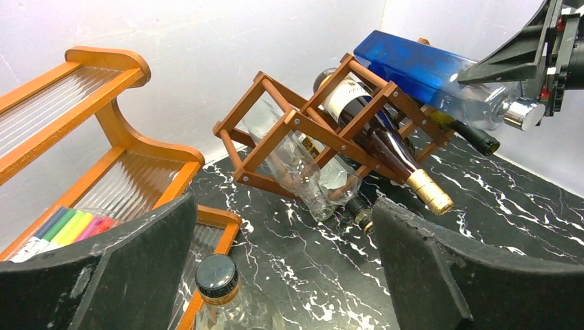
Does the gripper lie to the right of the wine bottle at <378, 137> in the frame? Nope
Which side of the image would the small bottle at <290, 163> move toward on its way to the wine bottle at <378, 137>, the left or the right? Right
